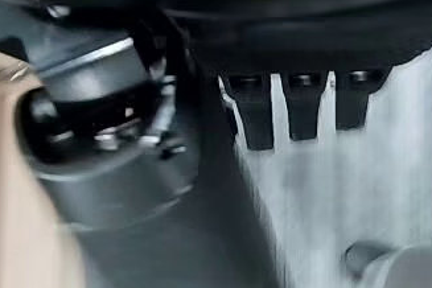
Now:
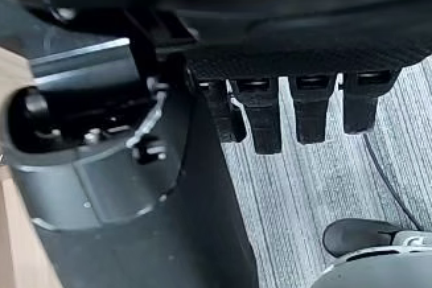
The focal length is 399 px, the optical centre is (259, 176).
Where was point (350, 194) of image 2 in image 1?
[384, 206]
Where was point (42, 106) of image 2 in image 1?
on the gripper
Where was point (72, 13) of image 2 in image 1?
on the gripper
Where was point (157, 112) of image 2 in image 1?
moved
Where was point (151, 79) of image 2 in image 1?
on the gripper
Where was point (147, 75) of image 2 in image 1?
on the gripper
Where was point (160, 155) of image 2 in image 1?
moved
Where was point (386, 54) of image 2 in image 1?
on the gripper
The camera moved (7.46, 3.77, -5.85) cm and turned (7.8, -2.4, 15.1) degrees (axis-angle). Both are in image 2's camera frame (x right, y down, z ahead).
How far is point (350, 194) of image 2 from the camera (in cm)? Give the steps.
Match in image 1: (384, 206)
Lens distortion: small
With the camera's turn undone = (384, 206) rotated by (-7.8, 2.4, -15.1) degrees = (415, 225)
Disparity in x = 415 - 350 = 65 px
Pixels from centre = 415 - 259 = 156 px
Depth = (focal length * move right - pixels from centre * move ahead) / disparity = (399 * 7.46 - 156 * (-5.85)) / 65 = (2976.54 - (-912.6)) / 65 = 3889.14 / 65 = 59.8 cm
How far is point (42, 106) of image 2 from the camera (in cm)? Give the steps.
Match in image 1: it moves with the camera, so can't triangulate
Estimated depth ≈ 6.2 cm
